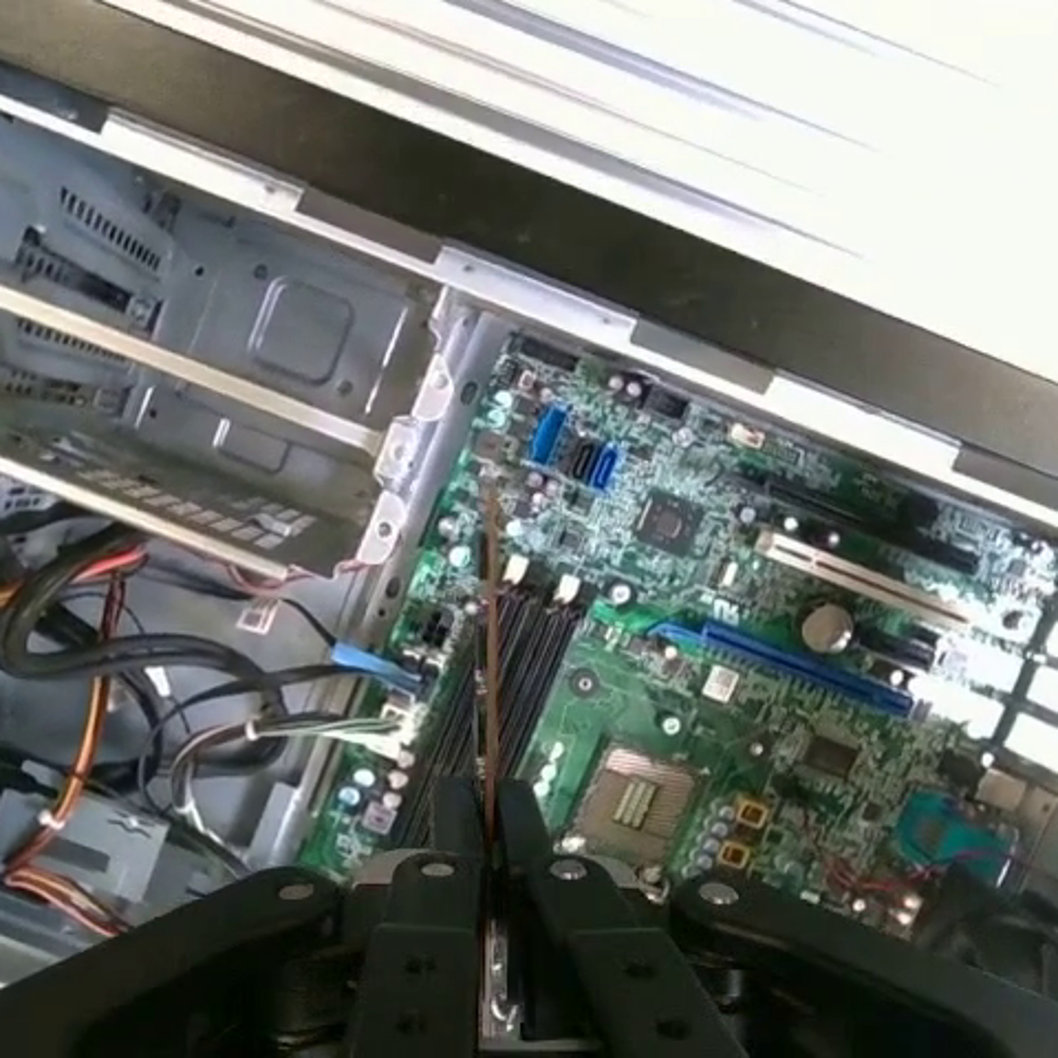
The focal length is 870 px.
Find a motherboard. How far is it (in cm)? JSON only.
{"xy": [759, 638], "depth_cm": 34.3}
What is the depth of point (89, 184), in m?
0.25
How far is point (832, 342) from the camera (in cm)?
18.0
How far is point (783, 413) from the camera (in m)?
0.19
